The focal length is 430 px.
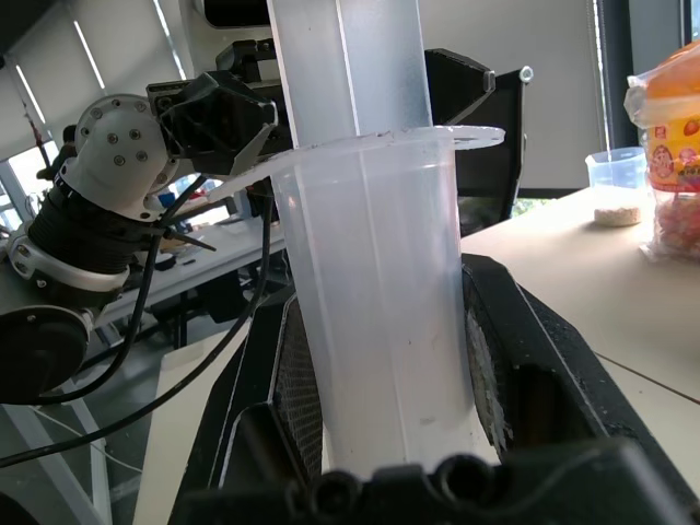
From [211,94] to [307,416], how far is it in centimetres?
11.8

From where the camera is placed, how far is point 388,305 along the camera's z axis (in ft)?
0.248

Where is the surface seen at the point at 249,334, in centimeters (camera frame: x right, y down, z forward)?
(-1.7, 1.3, 7.7)

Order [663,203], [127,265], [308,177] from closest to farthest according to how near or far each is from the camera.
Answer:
1. [308,177]
2. [127,265]
3. [663,203]

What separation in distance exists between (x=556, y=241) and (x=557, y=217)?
0.109 metres

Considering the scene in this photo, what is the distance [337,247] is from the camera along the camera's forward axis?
76mm

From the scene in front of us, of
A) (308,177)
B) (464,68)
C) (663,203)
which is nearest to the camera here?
(308,177)

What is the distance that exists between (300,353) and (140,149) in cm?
19.6

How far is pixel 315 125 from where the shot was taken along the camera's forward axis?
0.079 metres

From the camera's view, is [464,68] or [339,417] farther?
[464,68]

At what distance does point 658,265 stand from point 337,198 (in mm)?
505

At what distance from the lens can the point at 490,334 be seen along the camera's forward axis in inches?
2.69

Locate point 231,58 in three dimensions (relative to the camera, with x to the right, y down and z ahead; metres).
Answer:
(-0.044, -0.080, 0.170)

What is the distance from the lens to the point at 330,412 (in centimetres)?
8.7

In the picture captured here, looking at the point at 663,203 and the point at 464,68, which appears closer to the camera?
the point at 464,68

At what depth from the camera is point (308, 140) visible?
8.0 cm

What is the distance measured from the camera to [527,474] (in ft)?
0.172

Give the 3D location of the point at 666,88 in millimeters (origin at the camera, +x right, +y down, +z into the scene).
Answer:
(291, -157, 387)

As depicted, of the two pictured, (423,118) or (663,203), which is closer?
(423,118)

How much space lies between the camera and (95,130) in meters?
0.220

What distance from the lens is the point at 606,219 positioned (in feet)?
1.904

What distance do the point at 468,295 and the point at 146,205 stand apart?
0.770ft
